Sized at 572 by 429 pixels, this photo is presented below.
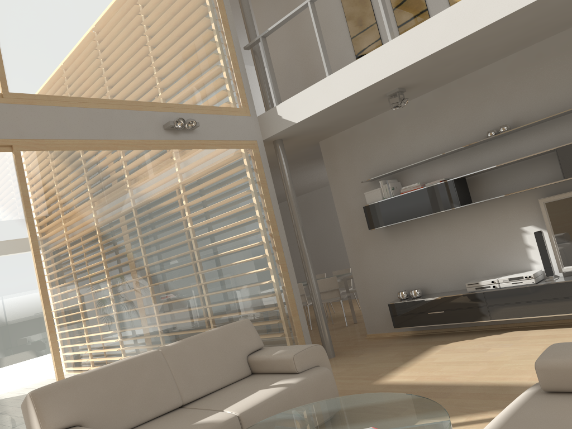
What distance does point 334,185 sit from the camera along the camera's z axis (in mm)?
6656

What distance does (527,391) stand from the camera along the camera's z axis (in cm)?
225

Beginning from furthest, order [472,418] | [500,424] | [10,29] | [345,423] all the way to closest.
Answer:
[10,29]
[472,418]
[345,423]
[500,424]

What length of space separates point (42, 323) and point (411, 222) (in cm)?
404

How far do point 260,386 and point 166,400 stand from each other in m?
0.64

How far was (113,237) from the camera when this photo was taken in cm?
437

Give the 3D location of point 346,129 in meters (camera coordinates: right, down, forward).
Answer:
(0.78, -1.10, 6.43)

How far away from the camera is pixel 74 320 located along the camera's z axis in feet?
13.1

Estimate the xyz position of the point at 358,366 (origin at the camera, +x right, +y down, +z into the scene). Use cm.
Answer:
(75, 158, 515)

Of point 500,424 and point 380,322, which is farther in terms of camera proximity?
point 380,322

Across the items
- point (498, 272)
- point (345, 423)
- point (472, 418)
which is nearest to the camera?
point (345, 423)

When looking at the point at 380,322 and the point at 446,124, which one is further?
the point at 380,322

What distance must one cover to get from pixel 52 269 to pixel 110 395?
4.25 ft

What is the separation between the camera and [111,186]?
4472 mm

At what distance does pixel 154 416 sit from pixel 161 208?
2.08 metres

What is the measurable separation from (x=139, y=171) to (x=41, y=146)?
0.88 metres

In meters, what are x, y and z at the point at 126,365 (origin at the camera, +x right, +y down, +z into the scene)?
(-1.08, 1.02, 3.36)

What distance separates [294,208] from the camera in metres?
5.99

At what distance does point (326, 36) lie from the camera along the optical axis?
650cm

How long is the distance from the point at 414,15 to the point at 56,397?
5111 millimetres

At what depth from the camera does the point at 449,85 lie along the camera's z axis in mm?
5408

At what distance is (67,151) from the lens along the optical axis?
14.0 feet

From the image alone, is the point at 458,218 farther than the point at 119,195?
Yes
